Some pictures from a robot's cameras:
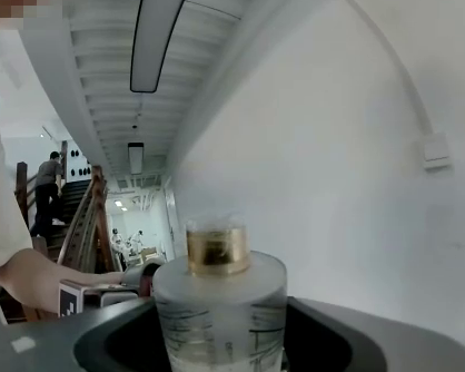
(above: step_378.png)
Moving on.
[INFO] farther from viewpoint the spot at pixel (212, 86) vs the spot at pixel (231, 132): The spot at pixel (212, 86)
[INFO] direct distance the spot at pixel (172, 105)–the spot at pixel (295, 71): 1.6m
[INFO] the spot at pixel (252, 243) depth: 1.1m
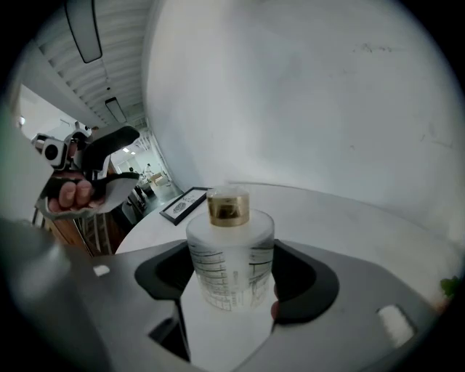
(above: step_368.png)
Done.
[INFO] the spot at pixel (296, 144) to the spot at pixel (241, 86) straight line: 0.2m
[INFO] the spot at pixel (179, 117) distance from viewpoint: 0.7m
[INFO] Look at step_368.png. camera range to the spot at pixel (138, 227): 0.4m
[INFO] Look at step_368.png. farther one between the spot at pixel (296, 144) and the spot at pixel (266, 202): The spot at pixel (266, 202)
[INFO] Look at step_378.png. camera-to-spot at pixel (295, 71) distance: 0.7m
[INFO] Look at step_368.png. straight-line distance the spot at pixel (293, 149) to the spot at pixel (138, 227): 0.7m
